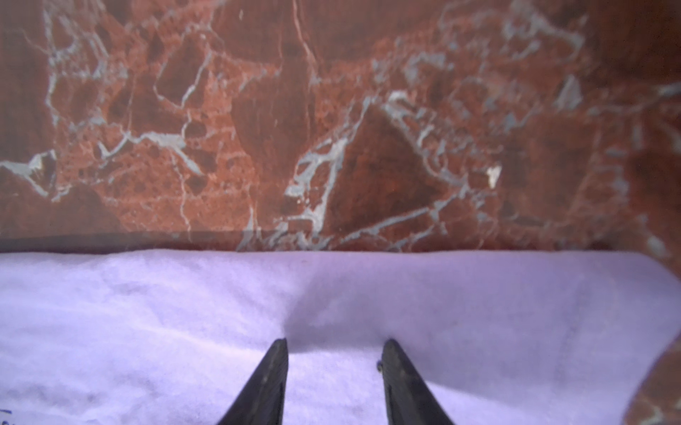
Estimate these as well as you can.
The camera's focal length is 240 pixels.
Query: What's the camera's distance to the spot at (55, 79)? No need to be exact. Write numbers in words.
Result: four inches
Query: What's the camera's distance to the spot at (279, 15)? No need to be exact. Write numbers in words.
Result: three inches
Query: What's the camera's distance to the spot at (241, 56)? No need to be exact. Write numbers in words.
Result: four inches
